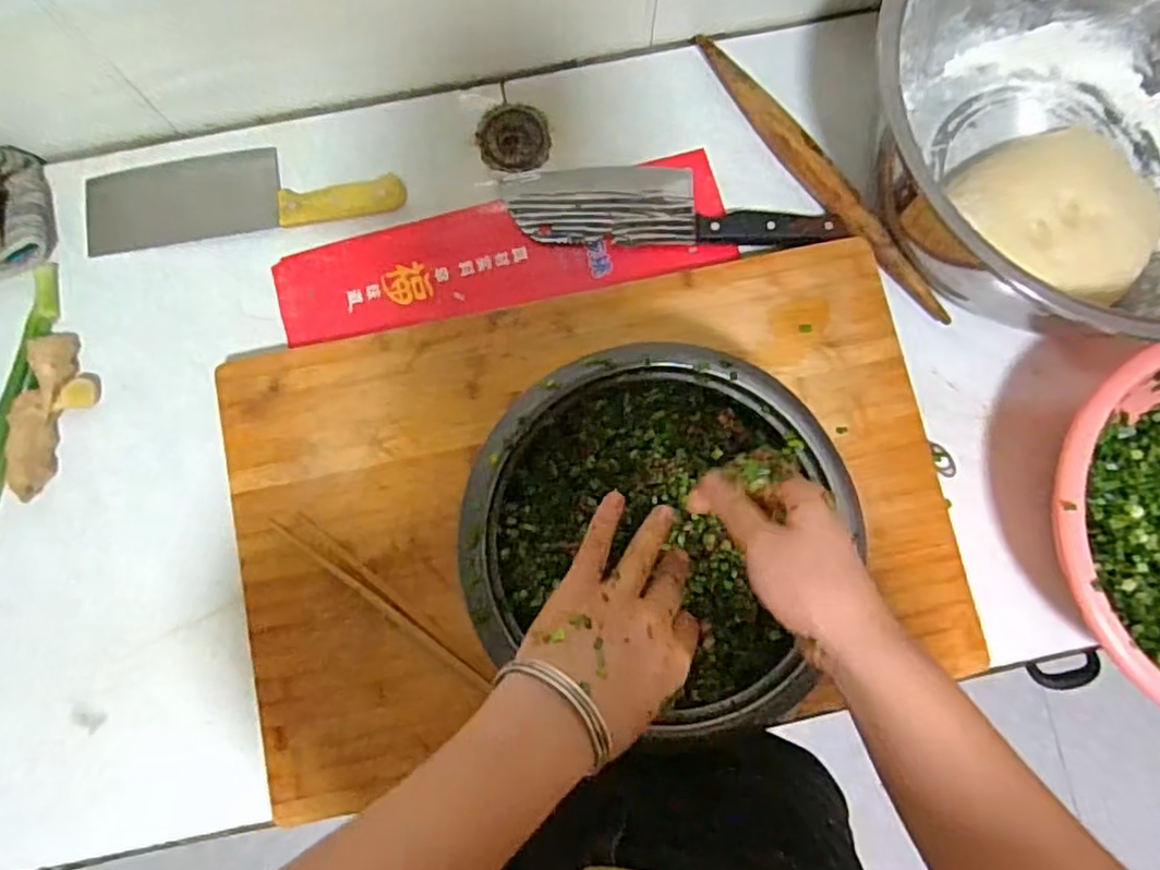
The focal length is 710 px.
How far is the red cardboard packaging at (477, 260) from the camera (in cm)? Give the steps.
Opposite edges: (281, 314), (723, 203)
Real span: about 40.6 cm
Span in pixels = sqrt((723 - 281)^2 + (314 - 203)^2) = 456 px
Distance = focal length * real span / span in pixels = 710 * 40.6 / 456 = 63.2 cm
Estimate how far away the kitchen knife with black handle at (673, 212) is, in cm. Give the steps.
Opposite edges: (510, 216), (833, 216)
Real span: about 29.0 cm
Span in pixels = 833 - 510 = 323 px
Distance = focal length * real span / span in pixels = 710 * 29.0 / 323 = 63.7 cm
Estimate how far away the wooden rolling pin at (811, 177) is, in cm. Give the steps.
Opposite edges: (694, 39), (950, 320)
Real span: about 33.8 cm
Span in pixels = sqrt((950 - 694)^2 + (320 - 39)^2) = 380 px
Distance = focal length * real span / span in pixels = 710 * 33.8 / 380 = 63.2 cm
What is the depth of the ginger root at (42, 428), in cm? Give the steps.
Opposite edges: (73, 332), (24, 503)
Real span: about 14.9 cm
Span in pixels = sqrt((73 - 24)^2 + (503 - 332)^2) = 178 px
Distance = focal length * real span / span in pixels = 710 * 14.9 / 178 = 59.4 cm
